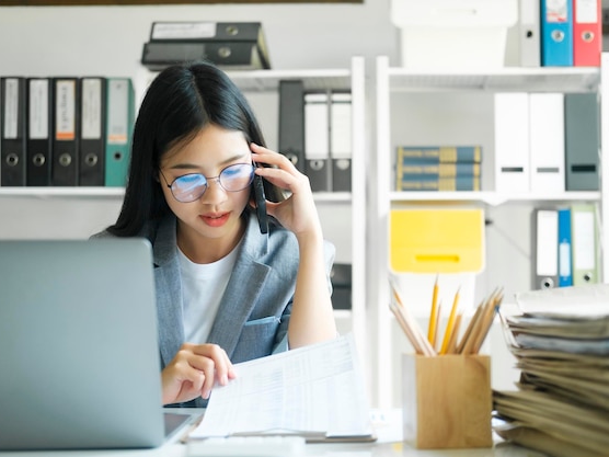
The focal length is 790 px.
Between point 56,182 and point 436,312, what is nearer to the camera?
point 436,312

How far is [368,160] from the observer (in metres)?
2.78

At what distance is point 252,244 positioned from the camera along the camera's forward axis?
1512 millimetres

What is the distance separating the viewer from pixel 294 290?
1505mm

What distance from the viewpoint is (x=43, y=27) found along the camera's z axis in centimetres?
294

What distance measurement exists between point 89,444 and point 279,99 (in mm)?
1855

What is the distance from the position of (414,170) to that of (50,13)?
59.1 inches

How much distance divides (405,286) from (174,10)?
52.6 inches

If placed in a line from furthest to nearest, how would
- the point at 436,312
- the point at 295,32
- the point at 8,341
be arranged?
the point at 295,32, the point at 436,312, the point at 8,341

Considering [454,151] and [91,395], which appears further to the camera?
[454,151]

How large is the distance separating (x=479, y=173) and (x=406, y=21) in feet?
1.71

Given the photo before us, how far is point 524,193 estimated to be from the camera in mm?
2420

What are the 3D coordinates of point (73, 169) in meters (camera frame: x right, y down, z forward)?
(-0.75, -0.19, 2.55)

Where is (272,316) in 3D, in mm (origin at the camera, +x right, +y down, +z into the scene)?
(-61, 165, 1488)

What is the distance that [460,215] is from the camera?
2374 millimetres

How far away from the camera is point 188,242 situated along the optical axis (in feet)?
5.26

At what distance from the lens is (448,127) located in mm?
2804

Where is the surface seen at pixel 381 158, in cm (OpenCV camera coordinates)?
(24, -22, 245)

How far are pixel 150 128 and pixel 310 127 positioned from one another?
1059 mm

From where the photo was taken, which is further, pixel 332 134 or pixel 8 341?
pixel 332 134

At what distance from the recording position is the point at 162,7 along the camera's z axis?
114 inches

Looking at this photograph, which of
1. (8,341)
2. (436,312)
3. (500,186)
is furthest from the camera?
(500,186)

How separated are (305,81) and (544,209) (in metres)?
0.88
